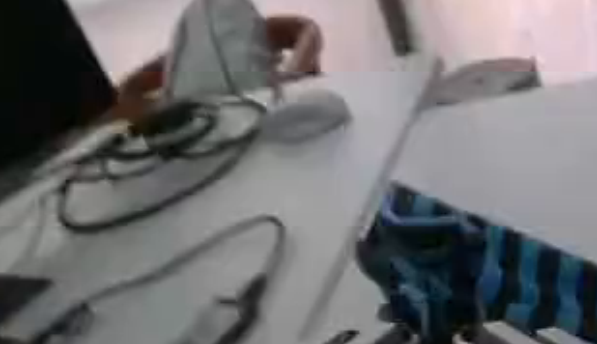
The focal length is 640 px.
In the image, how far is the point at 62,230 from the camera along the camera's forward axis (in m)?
0.70

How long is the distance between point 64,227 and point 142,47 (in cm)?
154.6

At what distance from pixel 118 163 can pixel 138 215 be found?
0.21m

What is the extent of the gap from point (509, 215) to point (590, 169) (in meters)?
0.07

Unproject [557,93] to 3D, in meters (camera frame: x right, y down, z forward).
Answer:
(0.234, -0.070, 0.547)

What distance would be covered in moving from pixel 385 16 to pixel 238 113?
1.03 metres

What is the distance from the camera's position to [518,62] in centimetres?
152.7

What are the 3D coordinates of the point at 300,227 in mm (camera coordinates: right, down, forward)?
(3, 43, 506)

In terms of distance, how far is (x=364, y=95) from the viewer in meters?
0.74

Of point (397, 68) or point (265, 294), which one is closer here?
point (265, 294)

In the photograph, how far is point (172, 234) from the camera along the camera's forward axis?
582 mm

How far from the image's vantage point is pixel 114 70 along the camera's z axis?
2.22 m

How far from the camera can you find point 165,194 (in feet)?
2.24

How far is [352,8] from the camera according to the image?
180.3 cm

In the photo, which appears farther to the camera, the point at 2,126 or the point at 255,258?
the point at 2,126

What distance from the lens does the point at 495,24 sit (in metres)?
1.65

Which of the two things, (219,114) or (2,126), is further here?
(219,114)
